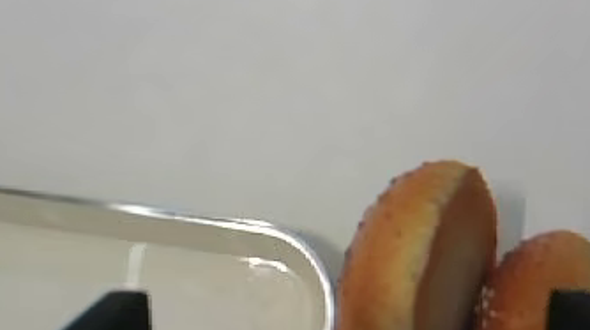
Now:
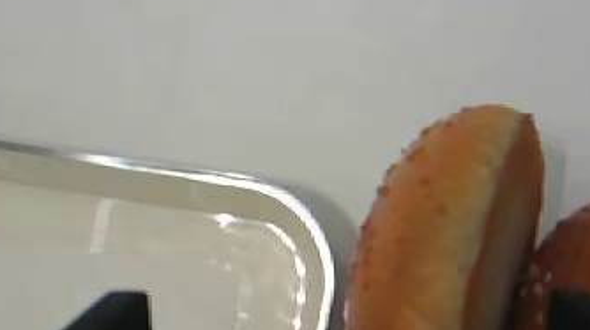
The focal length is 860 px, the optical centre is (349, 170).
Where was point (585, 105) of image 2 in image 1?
[540, 163]
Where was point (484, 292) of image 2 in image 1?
[435, 297]
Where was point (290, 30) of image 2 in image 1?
[297, 107]
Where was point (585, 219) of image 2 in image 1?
[520, 248]
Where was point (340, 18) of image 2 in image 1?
[337, 96]
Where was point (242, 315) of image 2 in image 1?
out of view
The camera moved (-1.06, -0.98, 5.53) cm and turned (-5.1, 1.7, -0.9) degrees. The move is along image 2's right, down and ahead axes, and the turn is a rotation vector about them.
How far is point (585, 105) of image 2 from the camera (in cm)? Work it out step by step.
Match in image 1: (540, 163)
Lens distortion: small
With the camera's turn undone = (540, 163) rotated by (5.1, -1.7, 0.9) degrees = (515, 89)
Shift in x = 515 - 585 = -70 px
Pixels from centre = 515 - 349 = 166 px
Depth = (focal length · move right - pixels from centre · move ahead) / shift = (860 · (-1.06) - 166 · 5.53) / (-70) = (-911.6 - 917.98) / (-70) = -1829.58 / (-70) = 26.1 cm
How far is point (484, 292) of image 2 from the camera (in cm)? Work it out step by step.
Match in image 1: (435, 297)
Lens distortion: small
With the camera's turn undone = (435, 297) rotated by (5.1, -1.7, 0.9) degrees = (407, 220)
Shift in x = 407 - 484 = -77 px
Pixels from centre = 407 - 349 = 58 px
Depth = (focal length · move right - pixels from centre · move ahead) / shift = (860 · (-1.06) - 58 · 5.53) / (-77) = (-911.6 - 320.74) / (-77) = -1232.34 / (-77) = 16.0 cm
